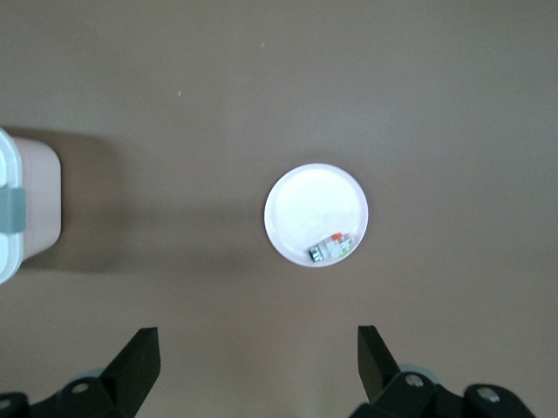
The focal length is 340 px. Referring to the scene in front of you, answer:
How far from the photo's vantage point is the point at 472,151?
60.2 cm

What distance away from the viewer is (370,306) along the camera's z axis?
0.642 m

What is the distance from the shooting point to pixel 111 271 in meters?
0.636

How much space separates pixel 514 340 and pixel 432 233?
0.274m

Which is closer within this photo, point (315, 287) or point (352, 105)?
point (352, 105)

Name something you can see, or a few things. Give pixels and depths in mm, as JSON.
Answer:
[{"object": "pink plate", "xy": [301, 205], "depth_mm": 615}]

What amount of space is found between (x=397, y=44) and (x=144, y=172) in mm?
500

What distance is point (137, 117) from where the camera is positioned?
0.598 m

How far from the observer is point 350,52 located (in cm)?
58.1

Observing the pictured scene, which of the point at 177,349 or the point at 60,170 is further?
the point at 177,349

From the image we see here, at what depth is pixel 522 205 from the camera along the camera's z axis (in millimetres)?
614

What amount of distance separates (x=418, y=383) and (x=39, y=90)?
28.72 inches

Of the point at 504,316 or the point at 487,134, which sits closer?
the point at 487,134

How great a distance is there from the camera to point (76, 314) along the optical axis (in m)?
0.647

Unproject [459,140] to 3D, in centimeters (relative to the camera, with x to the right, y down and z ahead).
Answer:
(31.9, -12.5, 60.0)

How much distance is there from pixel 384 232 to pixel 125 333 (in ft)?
1.748

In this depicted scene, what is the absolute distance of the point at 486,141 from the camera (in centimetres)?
60.0

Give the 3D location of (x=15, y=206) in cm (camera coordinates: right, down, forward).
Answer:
(-36.7, -0.5, 46.1)
